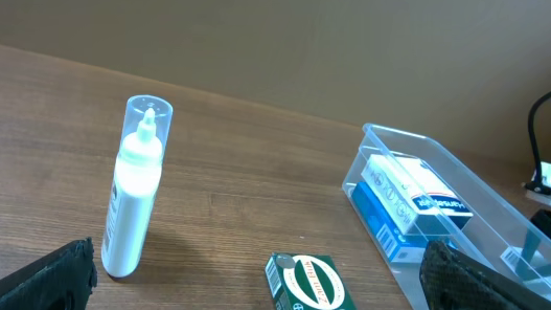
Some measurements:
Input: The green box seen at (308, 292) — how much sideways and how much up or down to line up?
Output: right by 4.0 cm and down by 16.4 cm
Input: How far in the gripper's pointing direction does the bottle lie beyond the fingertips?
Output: 11.5 cm
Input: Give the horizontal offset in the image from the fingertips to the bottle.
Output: left by 7.9 cm
